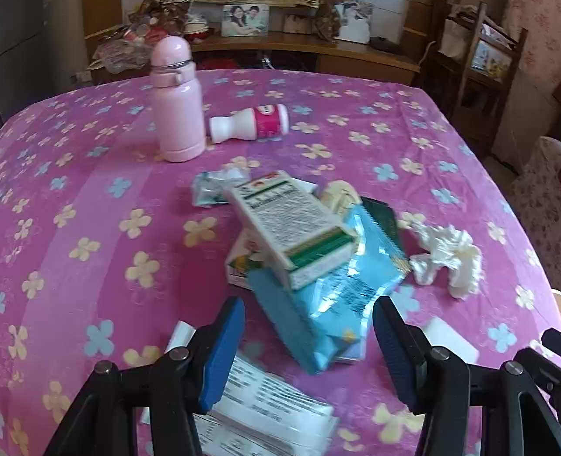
(1) For the log: distance between the spot at 103,139 and the spot at 351,430, in inches?
Solution: 21.5 inches.
(2) camera to the spot at 491,65 distance pls
Give it in inches.
Solution: 35.3 inches.
(3) distance camera the spot at 267,131
Give it in inches.
Solution: 14.3 inches.
(4) Estimate how far from the lens the spot at 103,139 is. Give it in inches.
Solution: 15.6 inches.
(5) Which sits closer to the camera, the spot at 388,328 or the spot at 290,50, in this frame?
Solution: The spot at 388,328.
(6) Please compute the straight-line distance between the spot at 388,328 and the spot at 290,50. Give it in inches.
Solution: 54.2 inches.
(7) Estimate how far from the lens the spot at 351,430 is. Give it in inches.
Solution: 6.1 inches.
(8) How far off is the spot at 208,49 from whoever took this picture, in inches?
Solution: 43.3 inches.
